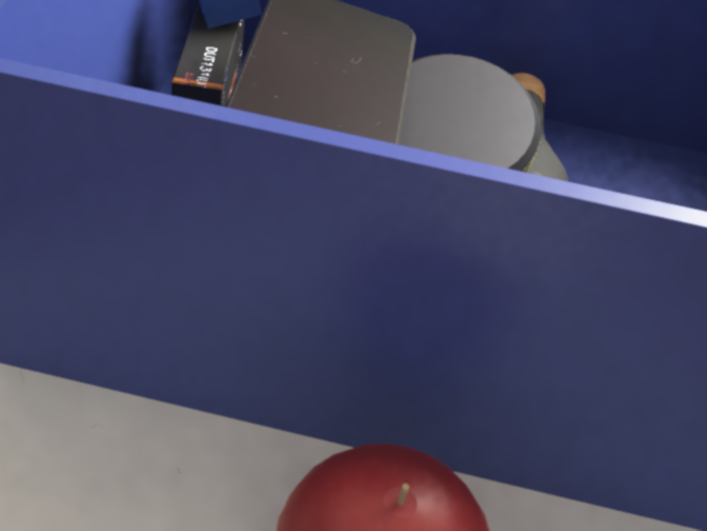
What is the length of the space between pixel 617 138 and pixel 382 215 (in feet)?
1.147

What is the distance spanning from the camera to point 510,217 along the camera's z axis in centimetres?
33.2

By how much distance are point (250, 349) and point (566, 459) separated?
0.147 metres

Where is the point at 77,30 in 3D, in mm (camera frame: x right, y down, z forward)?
(-129, -110, 438)

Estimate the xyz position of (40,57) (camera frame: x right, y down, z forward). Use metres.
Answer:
(-0.134, -0.089, 0.402)

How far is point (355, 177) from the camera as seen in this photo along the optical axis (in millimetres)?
332

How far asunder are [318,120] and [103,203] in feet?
0.340

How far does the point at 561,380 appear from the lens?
15.19 inches

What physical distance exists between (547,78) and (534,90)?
41 millimetres

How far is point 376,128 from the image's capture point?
0.422 metres

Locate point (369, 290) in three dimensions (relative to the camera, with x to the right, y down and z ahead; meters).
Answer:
(0.006, 0.010, 0.369)

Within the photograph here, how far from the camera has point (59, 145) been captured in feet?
1.131

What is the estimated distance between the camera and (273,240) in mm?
359

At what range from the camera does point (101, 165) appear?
1.142ft

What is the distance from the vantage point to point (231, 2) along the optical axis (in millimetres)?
520

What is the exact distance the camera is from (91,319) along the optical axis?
0.411m

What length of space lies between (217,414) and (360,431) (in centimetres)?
6.8

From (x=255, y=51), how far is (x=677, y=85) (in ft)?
1.008
